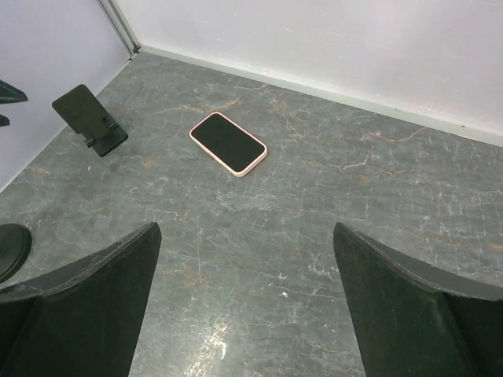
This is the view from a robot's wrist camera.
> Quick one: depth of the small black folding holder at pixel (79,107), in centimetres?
55.7
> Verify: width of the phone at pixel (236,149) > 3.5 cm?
yes
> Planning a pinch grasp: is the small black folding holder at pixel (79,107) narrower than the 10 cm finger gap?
yes
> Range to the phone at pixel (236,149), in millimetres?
542
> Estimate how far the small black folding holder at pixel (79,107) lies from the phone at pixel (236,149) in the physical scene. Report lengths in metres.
0.299
